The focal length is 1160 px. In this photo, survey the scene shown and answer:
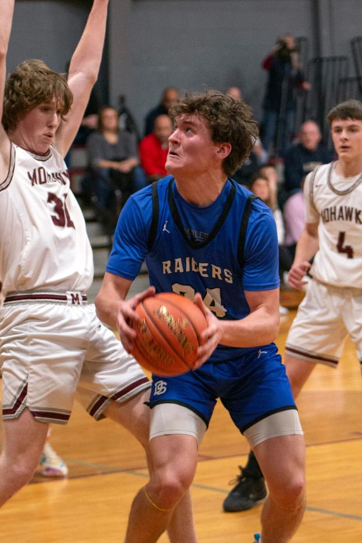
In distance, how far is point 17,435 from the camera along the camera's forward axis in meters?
3.93

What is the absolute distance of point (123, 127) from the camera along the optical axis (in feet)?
51.9

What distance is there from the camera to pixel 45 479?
6310mm

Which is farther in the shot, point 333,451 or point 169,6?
point 169,6

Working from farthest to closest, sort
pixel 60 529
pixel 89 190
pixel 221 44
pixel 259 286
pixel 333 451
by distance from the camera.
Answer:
pixel 221 44 > pixel 89 190 > pixel 333 451 > pixel 60 529 > pixel 259 286

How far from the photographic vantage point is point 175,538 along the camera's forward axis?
13.8ft

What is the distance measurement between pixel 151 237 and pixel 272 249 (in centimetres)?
43

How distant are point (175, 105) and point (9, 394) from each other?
3.84ft

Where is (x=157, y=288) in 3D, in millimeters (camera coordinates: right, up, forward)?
(-84, -62, 4200)

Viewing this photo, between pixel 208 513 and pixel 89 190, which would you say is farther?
pixel 89 190

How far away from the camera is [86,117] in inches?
625

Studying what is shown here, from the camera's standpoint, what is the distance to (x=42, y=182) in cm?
411

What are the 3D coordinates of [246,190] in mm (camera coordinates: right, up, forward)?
(238, 297, 4228)

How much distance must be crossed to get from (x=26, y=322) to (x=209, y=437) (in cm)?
344

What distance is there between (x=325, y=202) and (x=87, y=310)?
2320mm

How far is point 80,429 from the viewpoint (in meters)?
7.73

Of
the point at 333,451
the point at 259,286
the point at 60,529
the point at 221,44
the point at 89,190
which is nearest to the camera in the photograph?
the point at 259,286

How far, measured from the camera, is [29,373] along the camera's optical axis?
401 centimetres

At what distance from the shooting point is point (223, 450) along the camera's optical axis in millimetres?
6912

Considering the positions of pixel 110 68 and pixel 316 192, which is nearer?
pixel 316 192

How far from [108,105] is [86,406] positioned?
1206 cm

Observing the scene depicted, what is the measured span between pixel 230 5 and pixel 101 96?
2.64 meters

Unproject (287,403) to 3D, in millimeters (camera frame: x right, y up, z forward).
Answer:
(369, -461, 4044)
